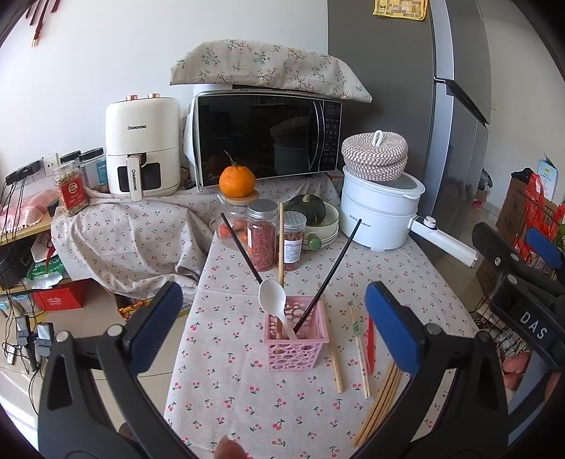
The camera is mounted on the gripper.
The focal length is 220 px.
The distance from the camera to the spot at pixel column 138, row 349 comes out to 0.061 metres.
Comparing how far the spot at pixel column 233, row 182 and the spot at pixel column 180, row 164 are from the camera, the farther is the spot at pixel column 180, row 164.
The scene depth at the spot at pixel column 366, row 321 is 0.346 metres.
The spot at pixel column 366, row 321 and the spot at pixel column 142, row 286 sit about 0.608 metres from each other.
